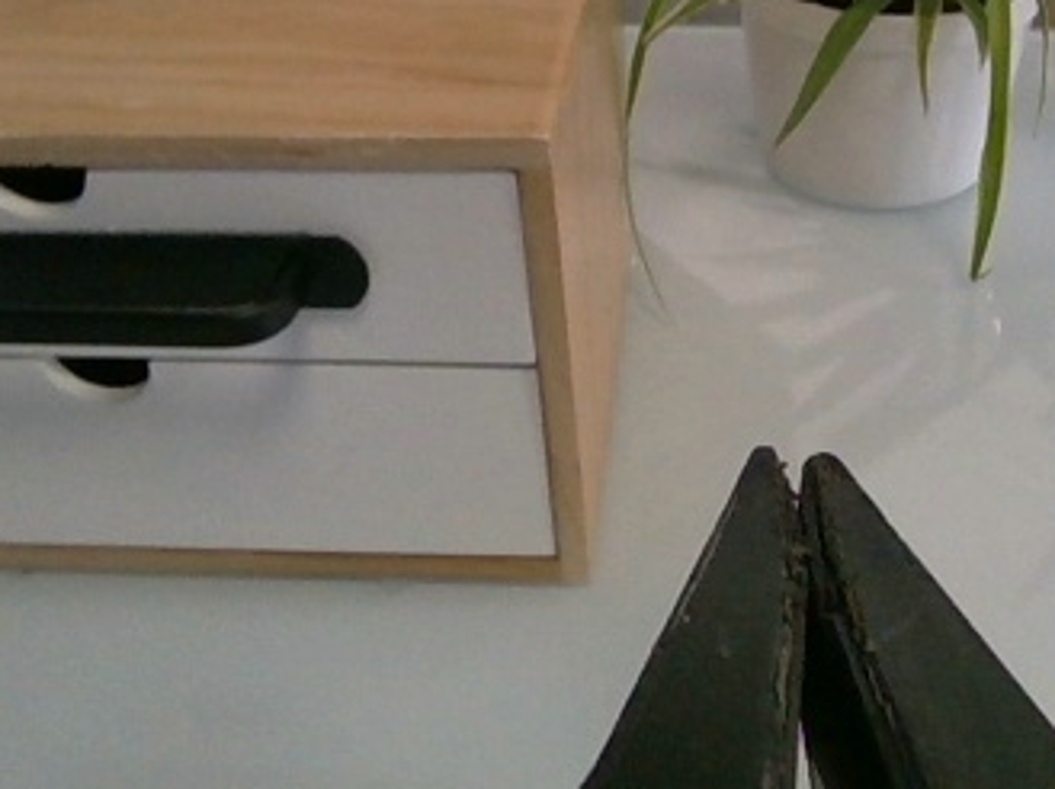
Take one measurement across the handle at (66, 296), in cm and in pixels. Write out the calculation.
True size ≈ 3.7 cm
Opposite edges: (66, 344), (67, 235)
Apparent size = sqrt((67 - 66)^2 + (344 - 235)^2) = 109 px
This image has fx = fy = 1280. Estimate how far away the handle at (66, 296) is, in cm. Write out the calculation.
Depth = focal length * true size / apparent size = 1280 * 3.7 / 109 = 43.4 cm
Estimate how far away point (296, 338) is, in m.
0.444
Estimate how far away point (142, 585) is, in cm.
51.8
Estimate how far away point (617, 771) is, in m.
0.066
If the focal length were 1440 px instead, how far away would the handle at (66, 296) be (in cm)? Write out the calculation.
Depth = focal length * true size / apparent size = 1440 * 3.7 / 109 = 48.9 cm
